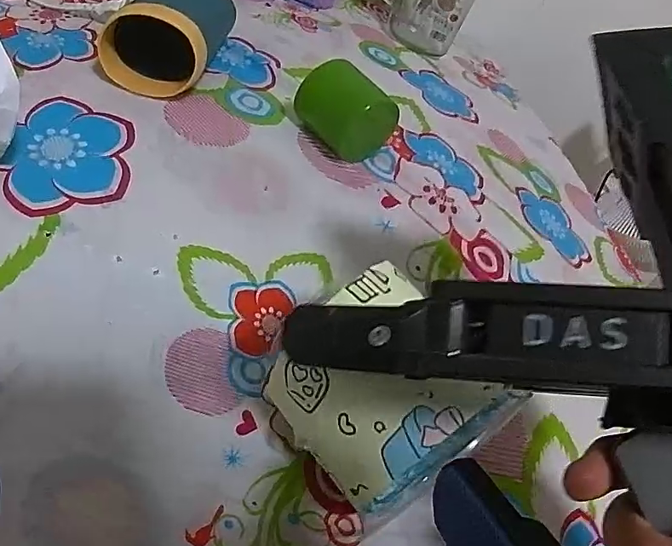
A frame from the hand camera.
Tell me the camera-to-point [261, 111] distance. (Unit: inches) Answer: 13.1 in.
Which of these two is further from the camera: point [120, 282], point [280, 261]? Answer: Point [280, 261].
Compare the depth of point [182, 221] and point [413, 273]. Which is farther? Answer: Point [413, 273].
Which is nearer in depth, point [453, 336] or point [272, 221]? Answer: Point [453, 336].
